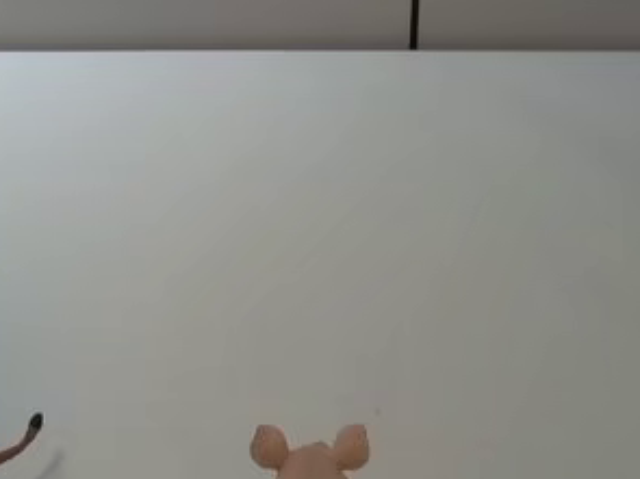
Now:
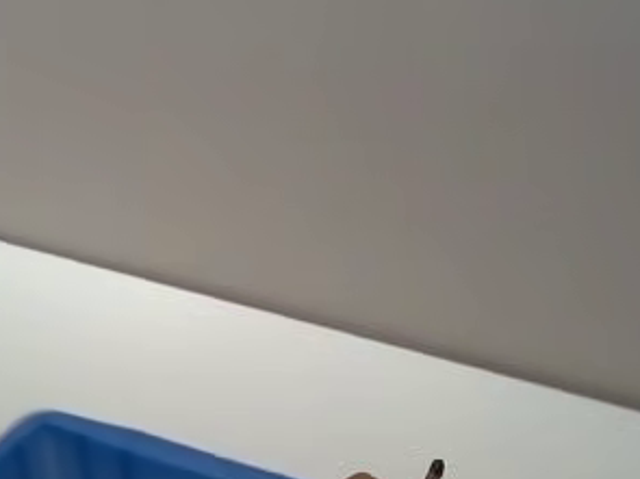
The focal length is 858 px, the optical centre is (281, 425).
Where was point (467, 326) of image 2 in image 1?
[37, 7]
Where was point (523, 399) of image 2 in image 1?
[108, 67]
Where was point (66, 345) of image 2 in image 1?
out of view
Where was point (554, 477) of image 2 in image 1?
[133, 124]
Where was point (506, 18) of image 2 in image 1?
out of view
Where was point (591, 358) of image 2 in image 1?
[166, 6]
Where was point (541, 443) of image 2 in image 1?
[123, 99]
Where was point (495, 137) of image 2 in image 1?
out of view
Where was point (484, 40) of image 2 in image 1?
out of view
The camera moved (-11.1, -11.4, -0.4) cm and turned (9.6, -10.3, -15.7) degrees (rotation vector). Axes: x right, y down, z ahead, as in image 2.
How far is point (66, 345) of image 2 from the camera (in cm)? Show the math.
Same point in image 1: out of view, so can't triangulate
Depth by eye ≈ 57.0 cm
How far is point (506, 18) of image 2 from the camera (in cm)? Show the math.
Same point in image 1: out of view, so can't triangulate
Depth by eye ≈ 45.1 cm
